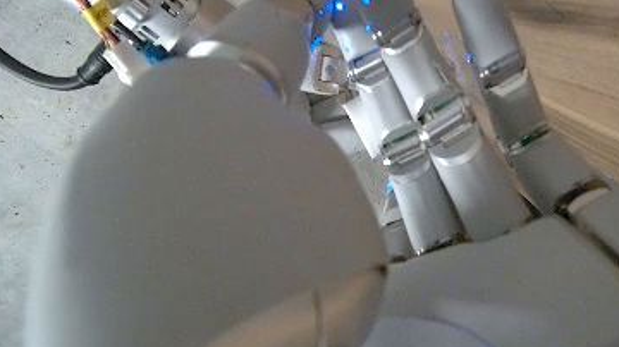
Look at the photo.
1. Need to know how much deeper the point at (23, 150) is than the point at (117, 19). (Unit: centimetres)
65.4
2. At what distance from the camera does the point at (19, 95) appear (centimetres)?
83.1
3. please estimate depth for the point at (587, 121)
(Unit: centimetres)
31.3
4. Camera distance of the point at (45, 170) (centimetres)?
89.3
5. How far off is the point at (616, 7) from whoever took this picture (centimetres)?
20.1
